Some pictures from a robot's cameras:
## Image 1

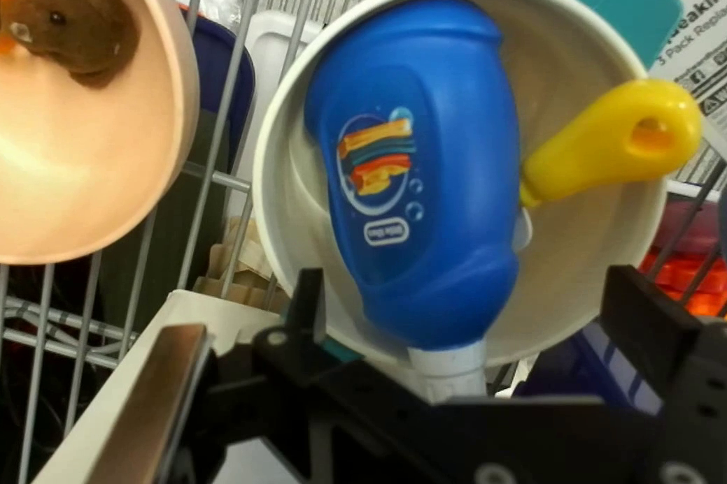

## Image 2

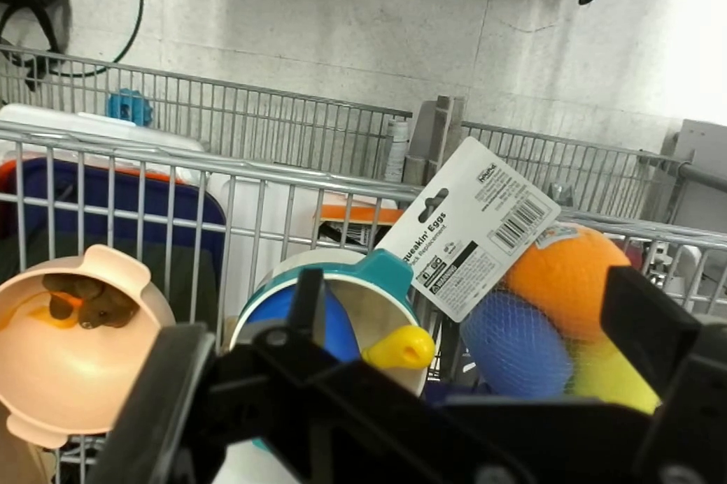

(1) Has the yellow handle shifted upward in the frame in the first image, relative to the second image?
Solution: yes
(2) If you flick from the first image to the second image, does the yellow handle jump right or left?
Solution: left
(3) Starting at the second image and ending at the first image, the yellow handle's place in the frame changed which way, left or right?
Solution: right
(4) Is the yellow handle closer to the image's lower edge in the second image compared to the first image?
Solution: yes
